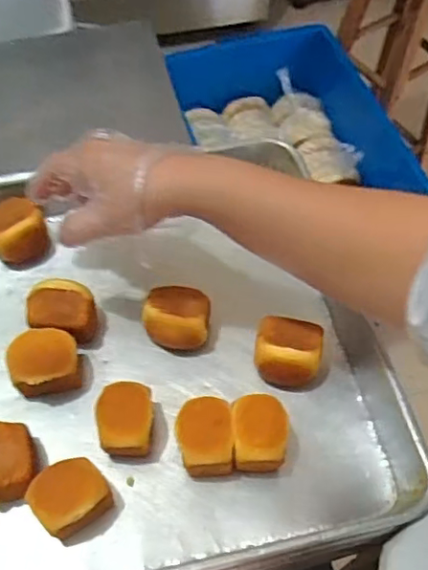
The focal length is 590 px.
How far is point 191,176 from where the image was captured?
44.2 centimetres

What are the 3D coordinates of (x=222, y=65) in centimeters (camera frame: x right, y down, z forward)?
(1.7, -47.4, 147.0)

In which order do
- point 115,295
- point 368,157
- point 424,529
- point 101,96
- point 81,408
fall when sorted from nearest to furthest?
1. point 424,529
2. point 81,408
3. point 115,295
4. point 101,96
5. point 368,157

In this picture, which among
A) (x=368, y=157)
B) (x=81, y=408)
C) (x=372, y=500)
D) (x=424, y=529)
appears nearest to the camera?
(x=424, y=529)

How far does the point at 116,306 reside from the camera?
0.571 meters

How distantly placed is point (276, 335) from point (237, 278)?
9.8 centimetres

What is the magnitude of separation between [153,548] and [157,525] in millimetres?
19

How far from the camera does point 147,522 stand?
17.34 inches

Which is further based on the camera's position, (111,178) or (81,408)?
(81,408)

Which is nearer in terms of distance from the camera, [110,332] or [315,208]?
[315,208]

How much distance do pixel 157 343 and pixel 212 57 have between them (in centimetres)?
104.8

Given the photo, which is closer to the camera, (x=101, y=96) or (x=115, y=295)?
(x=115, y=295)

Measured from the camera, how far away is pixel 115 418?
45.5 cm

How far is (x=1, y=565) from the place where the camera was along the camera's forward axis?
41.8 centimetres

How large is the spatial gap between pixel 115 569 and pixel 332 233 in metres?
0.296

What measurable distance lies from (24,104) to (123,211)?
1.804 ft

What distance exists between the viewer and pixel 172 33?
2.254 metres

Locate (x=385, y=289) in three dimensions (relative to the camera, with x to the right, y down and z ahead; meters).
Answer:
(0.117, 0.006, 0.415)

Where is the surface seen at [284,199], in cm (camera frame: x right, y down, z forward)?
(4.9, -5.5, 43.4)

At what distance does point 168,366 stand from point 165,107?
1.843 ft

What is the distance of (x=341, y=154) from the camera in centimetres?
139.8

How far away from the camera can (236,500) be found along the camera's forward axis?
0.455 meters

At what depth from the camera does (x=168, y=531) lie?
43.6cm
